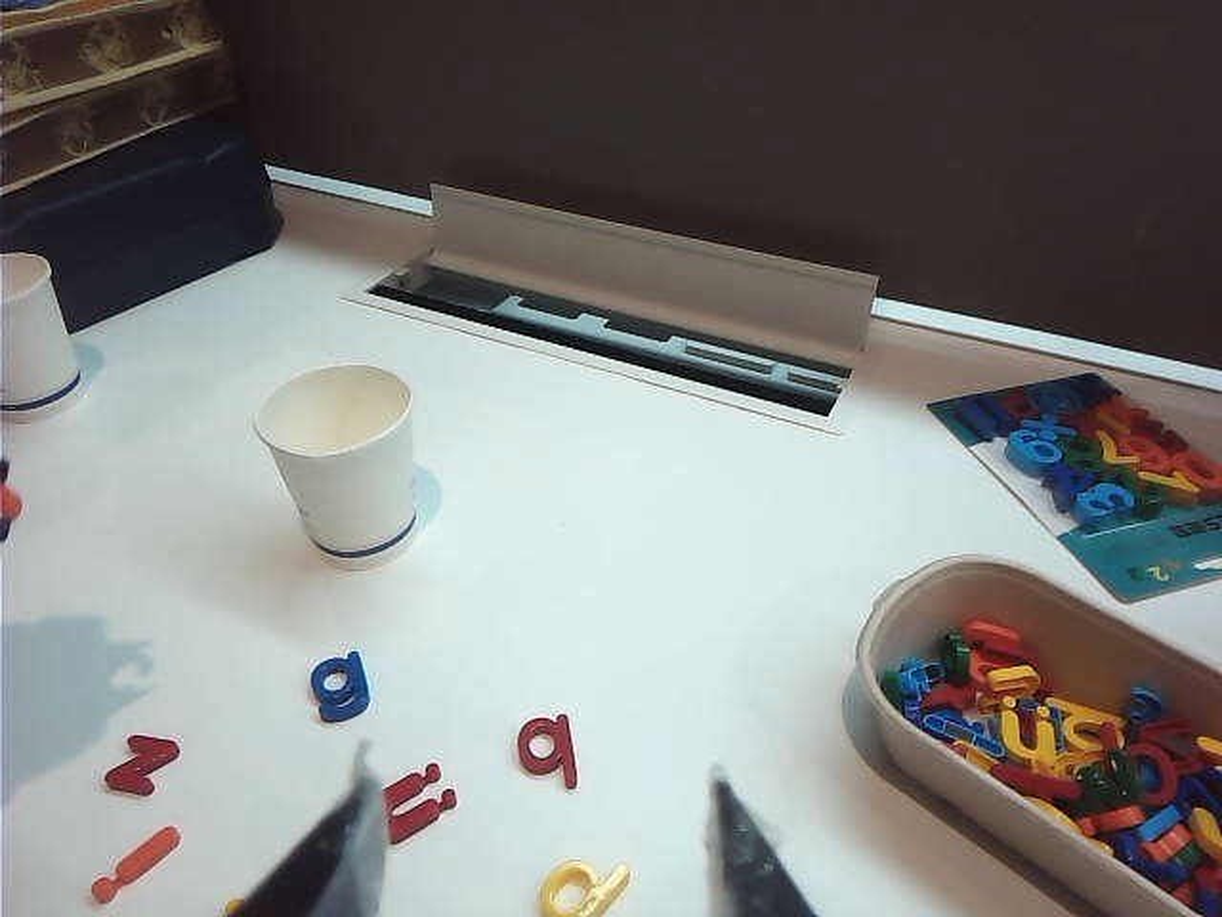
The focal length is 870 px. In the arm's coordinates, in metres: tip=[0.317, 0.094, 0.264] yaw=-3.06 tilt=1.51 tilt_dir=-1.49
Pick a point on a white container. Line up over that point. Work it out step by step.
White container: pixel (333, 425)
Where the gripper would land: below the picture
Offset right in the picture ≈ -0.146 m
Offset up in the picture ≈ 0.321 m
Picture right, in the arm's axes = (cos(yaw), sin(yaw)) = (cos(-3.06), sin(-3.06)) = (-0.997, -0.082)
Picture up, in the arm's axes = (-sin(yaw), cos(yaw)) = (0.082, -0.997)
Move = offset right * picture right + offset up * picture up = -0.146 * (-0.997, -0.082) + 0.321 * (0.082, -0.997) = (0.172, -0.308) m
Target = tip + move = (0.317, 0.094) + (0.172, -0.308) = (0.489, -0.214) m
Length of the move = sqrt(0.172^2 + (-0.308)^2) = 0.353 m
Lined up to begin with (within 0.02 m)? 0.353 >= 0.02, so no
